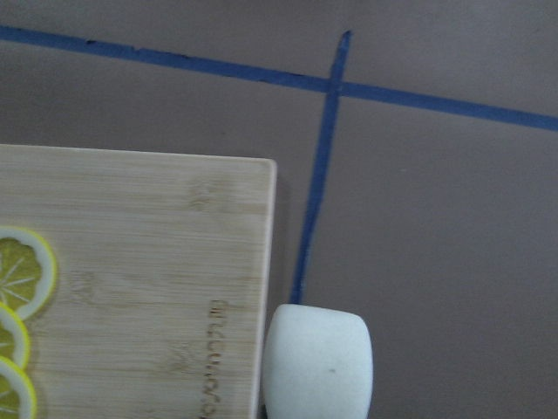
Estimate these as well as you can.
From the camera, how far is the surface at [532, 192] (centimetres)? 27.3cm.
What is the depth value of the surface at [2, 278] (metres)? 0.233m.
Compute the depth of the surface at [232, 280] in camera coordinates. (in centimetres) 24.2cm from the camera.
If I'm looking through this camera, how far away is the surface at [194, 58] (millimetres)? 272mm.
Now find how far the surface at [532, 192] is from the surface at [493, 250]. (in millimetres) My estimate is 50mm.
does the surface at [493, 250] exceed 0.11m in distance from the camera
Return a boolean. True
